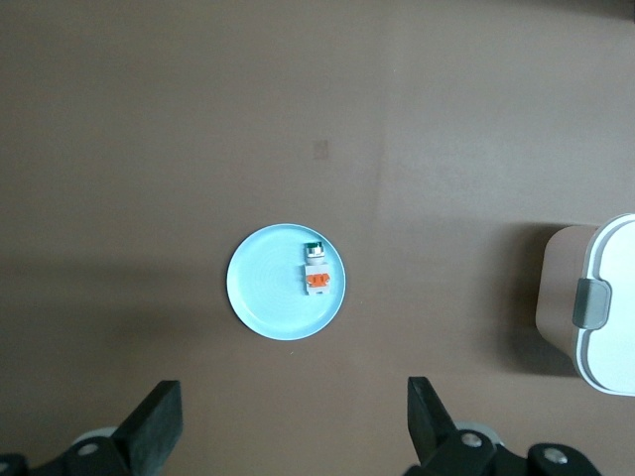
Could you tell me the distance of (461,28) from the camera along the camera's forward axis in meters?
0.592

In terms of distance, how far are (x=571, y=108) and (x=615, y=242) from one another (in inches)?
10.08

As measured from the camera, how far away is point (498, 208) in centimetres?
61.9

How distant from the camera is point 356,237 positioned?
613 mm

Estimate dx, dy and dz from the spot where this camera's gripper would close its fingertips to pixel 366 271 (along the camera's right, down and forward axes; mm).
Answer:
(84, -16, 455)

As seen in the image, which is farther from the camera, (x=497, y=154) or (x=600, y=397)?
(x=600, y=397)

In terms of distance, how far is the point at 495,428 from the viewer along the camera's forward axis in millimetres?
653

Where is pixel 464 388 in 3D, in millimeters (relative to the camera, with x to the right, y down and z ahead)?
(242, 246, 644)

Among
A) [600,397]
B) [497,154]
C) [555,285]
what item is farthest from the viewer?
[600,397]

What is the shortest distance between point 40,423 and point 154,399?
67.2 cm

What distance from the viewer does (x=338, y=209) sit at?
1.996ft

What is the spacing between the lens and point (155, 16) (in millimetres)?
571

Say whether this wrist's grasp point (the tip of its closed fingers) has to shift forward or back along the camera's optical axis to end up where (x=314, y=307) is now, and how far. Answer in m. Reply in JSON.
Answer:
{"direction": "forward", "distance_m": 0.452}

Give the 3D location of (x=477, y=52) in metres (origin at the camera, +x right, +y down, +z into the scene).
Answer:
(0.245, -0.297, 0.596)

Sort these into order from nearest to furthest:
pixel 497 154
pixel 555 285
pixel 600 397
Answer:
pixel 555 285
pixel 497 154
pixel 600 397

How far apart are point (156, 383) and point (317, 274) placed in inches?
12.58

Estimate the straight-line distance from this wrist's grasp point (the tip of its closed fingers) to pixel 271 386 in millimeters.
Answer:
502

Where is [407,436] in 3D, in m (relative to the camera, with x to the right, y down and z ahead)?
(0.146, 0.330, 0.648)

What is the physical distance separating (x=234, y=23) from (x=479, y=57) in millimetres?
381

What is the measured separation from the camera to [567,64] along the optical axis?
1.980 ft

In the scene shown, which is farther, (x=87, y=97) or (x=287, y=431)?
(x=287, y=431)

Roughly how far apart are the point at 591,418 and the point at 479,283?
0.318 meters

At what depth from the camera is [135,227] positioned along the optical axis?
59.7 centimetres

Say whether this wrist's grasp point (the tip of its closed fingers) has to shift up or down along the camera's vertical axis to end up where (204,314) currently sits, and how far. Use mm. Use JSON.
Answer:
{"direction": "down", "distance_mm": 54}

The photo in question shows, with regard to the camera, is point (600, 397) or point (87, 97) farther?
point (600, 397)

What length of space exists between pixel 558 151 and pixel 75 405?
0.882 meters

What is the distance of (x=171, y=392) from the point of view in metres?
0.140
